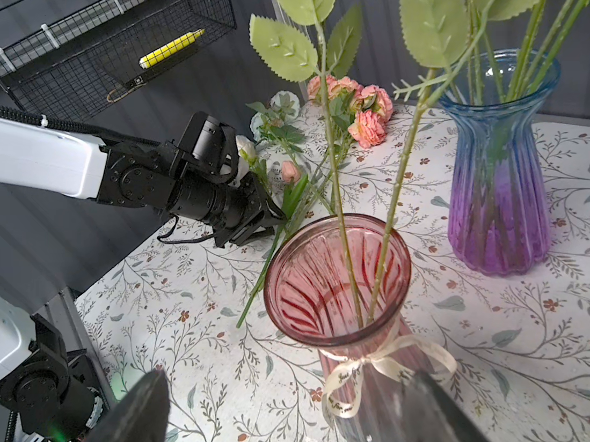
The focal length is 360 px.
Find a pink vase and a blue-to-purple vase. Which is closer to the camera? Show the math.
Pink vase: at (307, 293), depth ≈ 27.3 cm
Blue-to-purple vase: at (496, 212), depth ≈ 36.6 cm
Comparison: 27.3 < 36.6
Closer to the camera: pink vase
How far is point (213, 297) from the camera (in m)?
0.556
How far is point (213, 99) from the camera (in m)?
0.829
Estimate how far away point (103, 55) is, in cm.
64.8
